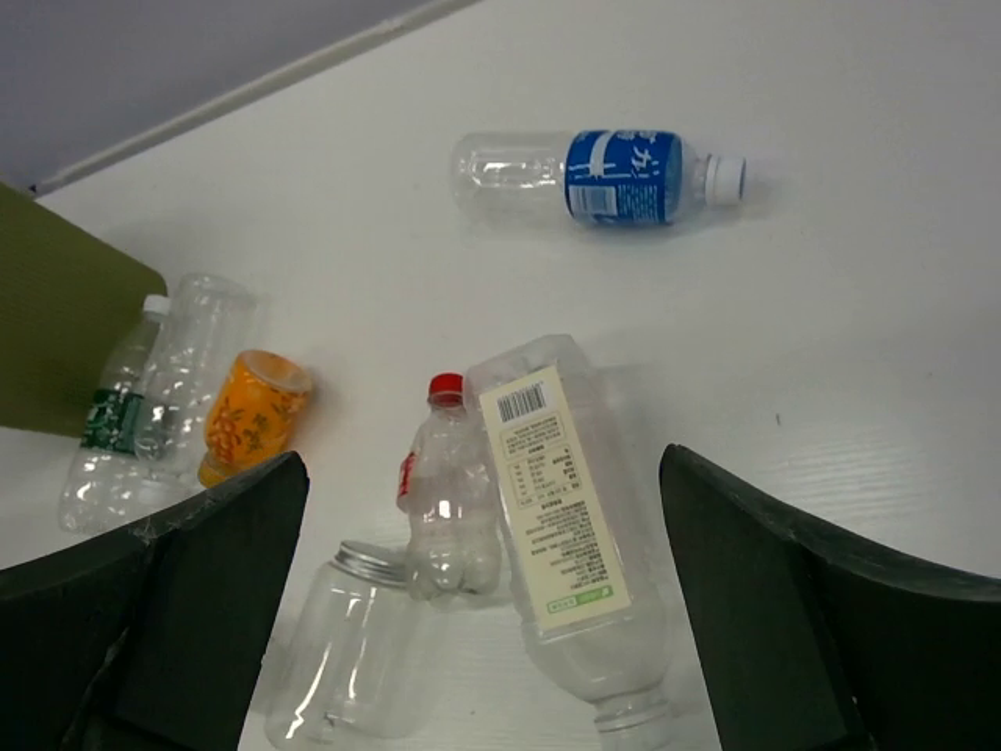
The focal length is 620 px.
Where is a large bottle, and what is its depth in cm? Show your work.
Pixel: (602, 176)
Edges: (599, 130), (599, 222)
Span in the image = 222 - 130 = 92 px
True span ≈ 6.0 cm
Depth = focal length × true span / span in the image = 620 × 6.0 / 92 = 40.4 cm
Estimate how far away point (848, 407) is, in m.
0.357
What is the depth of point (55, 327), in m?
0.558
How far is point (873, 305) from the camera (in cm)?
36.7
